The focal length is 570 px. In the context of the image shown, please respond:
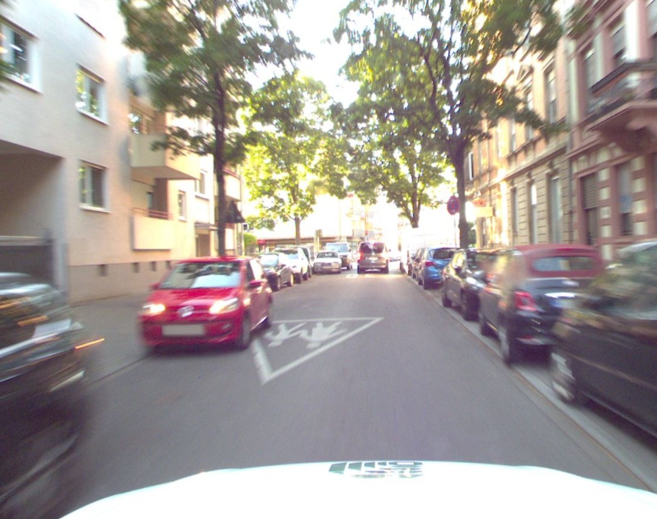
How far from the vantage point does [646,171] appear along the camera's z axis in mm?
13177

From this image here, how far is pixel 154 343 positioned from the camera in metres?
8.71

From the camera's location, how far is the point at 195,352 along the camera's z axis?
9044 millimetres

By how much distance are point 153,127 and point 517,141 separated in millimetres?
15602

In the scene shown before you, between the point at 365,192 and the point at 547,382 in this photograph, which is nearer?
the point at 547,382

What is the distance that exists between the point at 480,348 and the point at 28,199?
43.5 feet

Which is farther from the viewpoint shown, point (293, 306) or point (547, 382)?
point (293, 306)

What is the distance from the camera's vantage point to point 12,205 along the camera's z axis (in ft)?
53.2

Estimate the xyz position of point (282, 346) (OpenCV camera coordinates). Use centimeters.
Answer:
(-70, 135, 917)

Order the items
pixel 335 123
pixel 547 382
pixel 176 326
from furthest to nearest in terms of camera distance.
1. pixel 335 123
2. pixel 176 326
3. pixel 547 382

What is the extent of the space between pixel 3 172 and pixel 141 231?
5294 mm

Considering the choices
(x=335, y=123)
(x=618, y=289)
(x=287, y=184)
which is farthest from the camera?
(x=287, y=184)

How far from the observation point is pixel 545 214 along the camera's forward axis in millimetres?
21190

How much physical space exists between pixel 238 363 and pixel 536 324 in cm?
398

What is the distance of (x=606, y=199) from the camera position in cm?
1557

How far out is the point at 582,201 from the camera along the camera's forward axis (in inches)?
695

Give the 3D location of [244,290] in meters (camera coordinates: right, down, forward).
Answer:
(-1.34, 0.49, 9.50)

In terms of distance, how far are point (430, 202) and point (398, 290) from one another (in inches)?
758

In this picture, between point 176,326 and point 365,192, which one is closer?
point 176,326

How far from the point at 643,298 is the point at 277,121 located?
15.3 meters

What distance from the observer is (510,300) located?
7.14m

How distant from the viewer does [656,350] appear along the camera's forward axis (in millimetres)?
3529

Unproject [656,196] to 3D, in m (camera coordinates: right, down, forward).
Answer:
(7.82, -1.49, 13.08)
